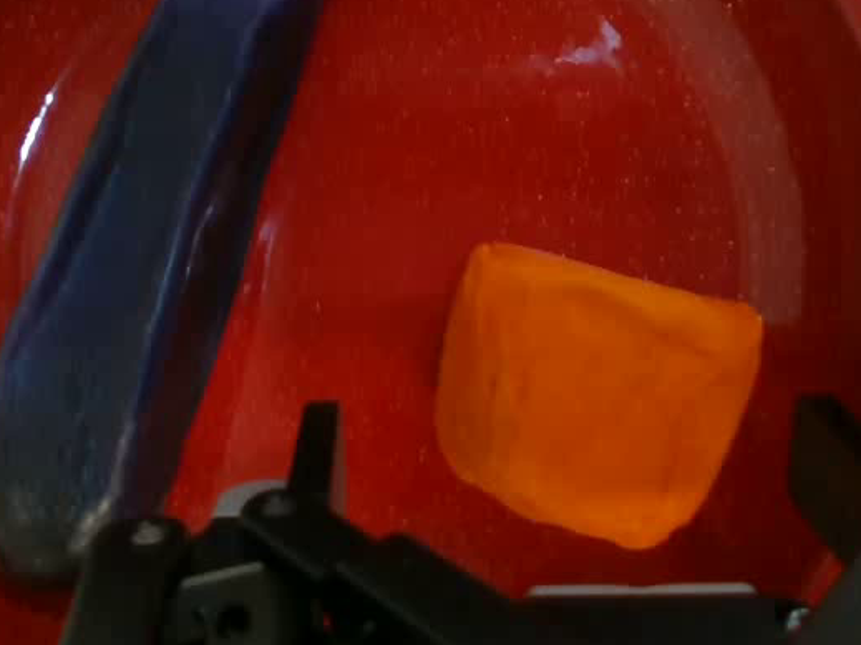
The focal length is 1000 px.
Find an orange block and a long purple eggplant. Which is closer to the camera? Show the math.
Orange block: at (593, 393), depth ≈ 18.0 cm
Long purple eggplant: at (163, 272), depth ≈ 21.9 cm
Compare the depths: 18.0 < 21.9
Answer: orange block
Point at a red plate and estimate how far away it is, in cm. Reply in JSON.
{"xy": [510, 73], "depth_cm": 24.9}
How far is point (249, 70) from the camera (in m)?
0.224
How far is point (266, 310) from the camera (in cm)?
25.1
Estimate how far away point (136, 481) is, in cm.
22.0
